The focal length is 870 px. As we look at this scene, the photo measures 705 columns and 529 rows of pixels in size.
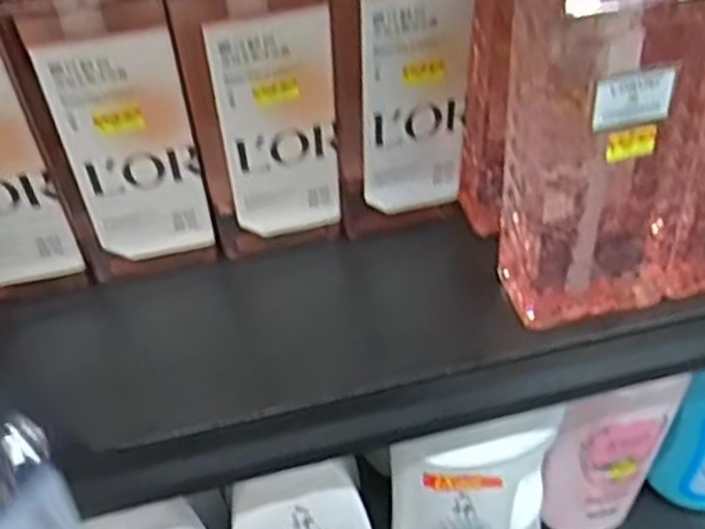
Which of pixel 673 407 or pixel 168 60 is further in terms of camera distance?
pixel 673 407

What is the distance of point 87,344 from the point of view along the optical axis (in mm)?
521

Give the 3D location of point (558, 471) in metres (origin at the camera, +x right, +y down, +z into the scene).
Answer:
(0.162, 0.163, 0.664)

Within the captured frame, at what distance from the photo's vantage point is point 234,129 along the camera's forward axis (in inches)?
16.78

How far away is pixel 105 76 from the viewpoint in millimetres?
388

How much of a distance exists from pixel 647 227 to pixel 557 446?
0.939 feet

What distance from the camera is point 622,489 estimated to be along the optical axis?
669 millimetres

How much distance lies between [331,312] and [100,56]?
20.3 centimetres

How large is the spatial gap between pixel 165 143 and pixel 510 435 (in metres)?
0.30

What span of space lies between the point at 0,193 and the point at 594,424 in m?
0.42

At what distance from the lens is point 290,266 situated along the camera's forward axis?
20.21 inches

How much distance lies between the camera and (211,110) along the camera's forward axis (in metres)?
0.41

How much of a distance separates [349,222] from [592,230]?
0.14 m

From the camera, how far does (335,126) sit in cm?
44.2

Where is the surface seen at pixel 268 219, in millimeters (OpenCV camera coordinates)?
(-45, -23, 476)

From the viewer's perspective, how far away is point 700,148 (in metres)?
0.39

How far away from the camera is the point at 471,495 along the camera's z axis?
0.58 metres

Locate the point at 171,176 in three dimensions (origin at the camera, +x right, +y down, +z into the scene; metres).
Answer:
(-0.089, -0.042, 0.440)

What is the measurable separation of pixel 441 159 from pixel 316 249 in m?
0.09
